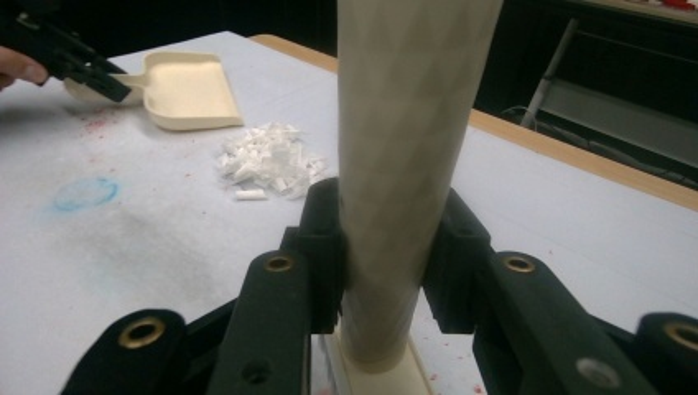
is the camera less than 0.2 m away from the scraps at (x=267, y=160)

No.

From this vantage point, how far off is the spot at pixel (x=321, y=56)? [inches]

27 in or so.

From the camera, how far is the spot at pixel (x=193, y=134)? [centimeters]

Depth: 41 cm.

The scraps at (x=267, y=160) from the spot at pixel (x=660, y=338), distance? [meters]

Straight line: 0.34 m.

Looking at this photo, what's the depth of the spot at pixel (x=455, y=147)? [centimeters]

Roughly 7 cm from the viewpoint.

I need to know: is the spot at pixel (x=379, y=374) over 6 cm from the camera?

Yes.

